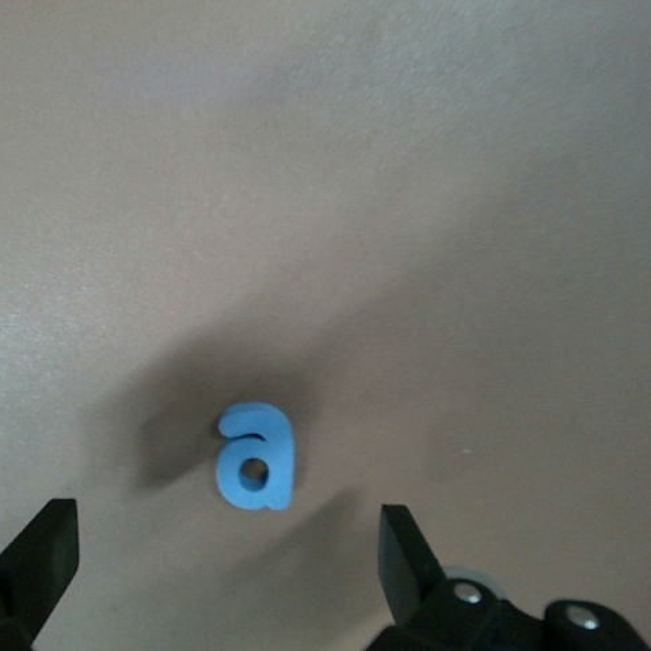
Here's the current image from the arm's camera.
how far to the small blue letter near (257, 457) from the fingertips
0.9 in away.
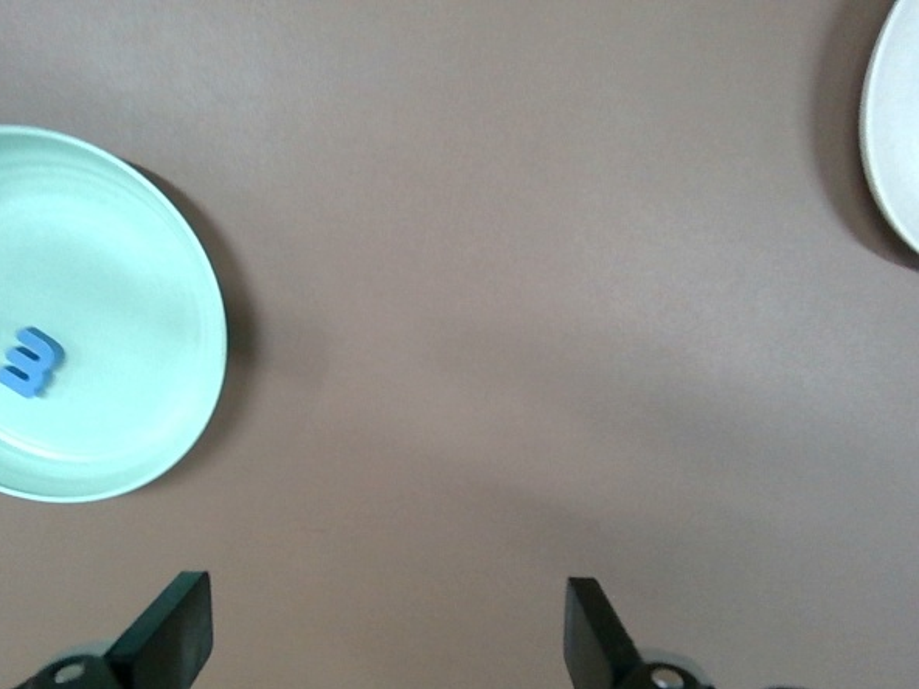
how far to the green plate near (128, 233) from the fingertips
10.2 in away.
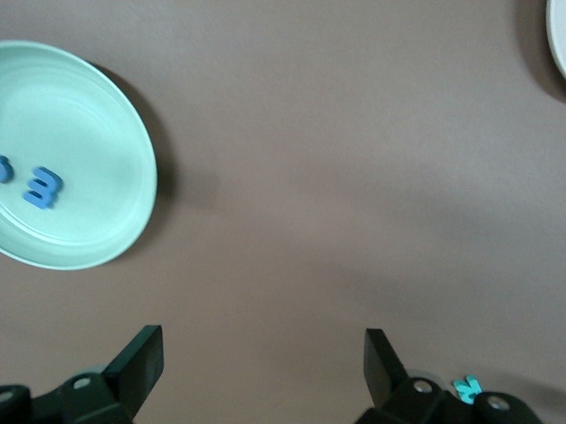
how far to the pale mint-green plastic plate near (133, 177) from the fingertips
8.8 in away.
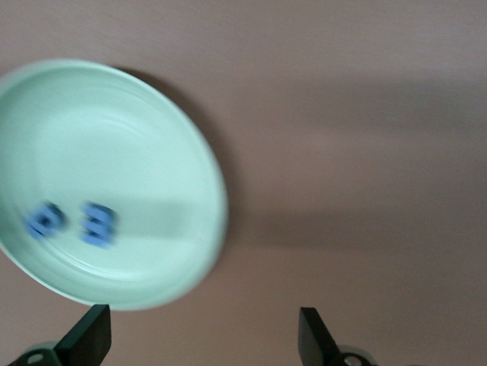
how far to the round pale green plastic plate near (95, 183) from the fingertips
6.1 in away.
